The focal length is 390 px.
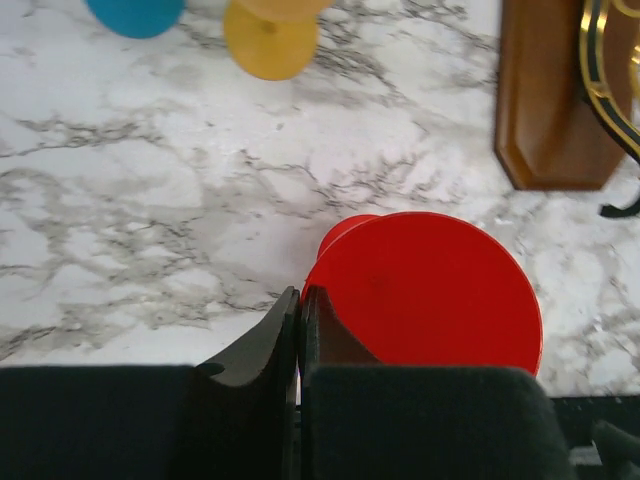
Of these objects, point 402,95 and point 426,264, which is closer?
point 426,264

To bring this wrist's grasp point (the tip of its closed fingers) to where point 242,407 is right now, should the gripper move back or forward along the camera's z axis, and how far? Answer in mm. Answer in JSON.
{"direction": "back", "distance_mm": 104}

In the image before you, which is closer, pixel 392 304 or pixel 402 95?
pixel 392 304

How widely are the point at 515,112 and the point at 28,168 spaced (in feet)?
1.29

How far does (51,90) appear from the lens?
0.938ft

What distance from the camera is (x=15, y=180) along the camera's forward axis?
0.949 ft

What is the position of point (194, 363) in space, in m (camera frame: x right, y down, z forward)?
(-0.109, 0.100, 0.330)

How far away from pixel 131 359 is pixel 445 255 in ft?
0.91

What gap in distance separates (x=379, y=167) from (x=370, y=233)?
19.7cm

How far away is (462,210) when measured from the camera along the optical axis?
0.36m

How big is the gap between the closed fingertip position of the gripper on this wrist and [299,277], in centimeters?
18.9

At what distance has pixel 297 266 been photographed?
0.34m

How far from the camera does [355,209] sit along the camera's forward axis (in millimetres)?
339

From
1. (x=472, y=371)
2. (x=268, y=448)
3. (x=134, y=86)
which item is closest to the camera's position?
(x=472, y=371)

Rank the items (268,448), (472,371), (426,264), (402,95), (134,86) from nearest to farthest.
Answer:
(472,371), (268,448), (426,264), (134,86), (402,95)

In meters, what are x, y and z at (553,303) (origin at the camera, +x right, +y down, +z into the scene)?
(0.228, 0.058, 0.385)

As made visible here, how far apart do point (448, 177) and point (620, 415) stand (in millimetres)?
319

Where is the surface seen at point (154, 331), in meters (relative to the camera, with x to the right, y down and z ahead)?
(-0.139, 0.071, 0.321)

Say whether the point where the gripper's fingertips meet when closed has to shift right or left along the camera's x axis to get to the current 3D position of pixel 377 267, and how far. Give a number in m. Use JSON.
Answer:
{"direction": "right", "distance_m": 0.030}

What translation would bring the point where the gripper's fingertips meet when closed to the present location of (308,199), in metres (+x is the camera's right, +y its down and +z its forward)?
(-0.006, -0.057, 0.180)

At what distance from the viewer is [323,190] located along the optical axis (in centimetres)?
33.1

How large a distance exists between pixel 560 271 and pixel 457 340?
0.28 meters

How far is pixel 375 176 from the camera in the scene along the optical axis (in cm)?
33.7

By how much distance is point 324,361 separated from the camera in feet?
0.25

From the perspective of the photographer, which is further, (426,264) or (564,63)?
(564,63)

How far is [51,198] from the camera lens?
0.29 meters

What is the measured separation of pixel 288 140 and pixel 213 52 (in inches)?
3.45
